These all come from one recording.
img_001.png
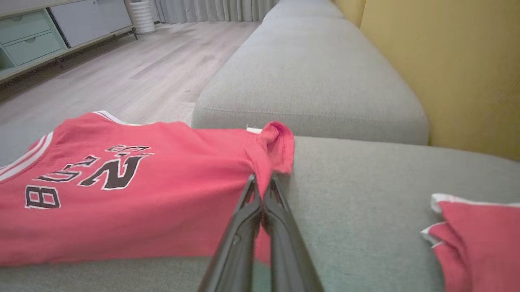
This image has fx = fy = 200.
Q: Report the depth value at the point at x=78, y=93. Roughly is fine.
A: 1343 mm
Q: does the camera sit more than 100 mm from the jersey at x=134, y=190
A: yes
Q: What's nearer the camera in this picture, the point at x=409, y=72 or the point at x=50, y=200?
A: the point at x=50, y=200
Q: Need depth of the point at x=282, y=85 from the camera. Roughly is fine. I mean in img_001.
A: 476 mm
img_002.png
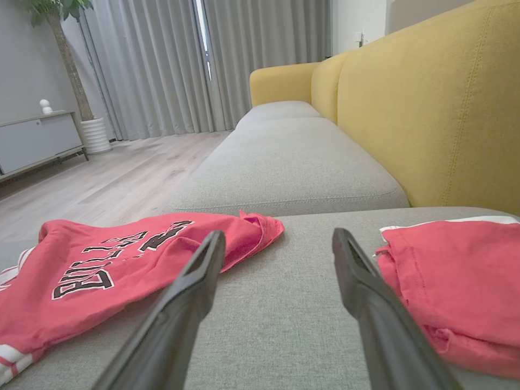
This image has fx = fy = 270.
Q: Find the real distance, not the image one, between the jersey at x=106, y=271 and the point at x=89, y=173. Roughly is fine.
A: 2378 mm
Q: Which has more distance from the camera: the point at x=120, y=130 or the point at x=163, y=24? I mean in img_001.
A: the point at x=163, y=24
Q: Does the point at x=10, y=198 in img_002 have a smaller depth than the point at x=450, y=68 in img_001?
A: no
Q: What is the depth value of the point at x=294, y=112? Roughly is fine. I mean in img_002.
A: 1719 mm
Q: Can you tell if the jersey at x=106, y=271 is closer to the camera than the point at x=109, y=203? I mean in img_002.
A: yes
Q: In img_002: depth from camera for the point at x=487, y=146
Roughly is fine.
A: 441 mm
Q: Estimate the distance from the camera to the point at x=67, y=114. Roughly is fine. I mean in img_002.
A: 2586 mm
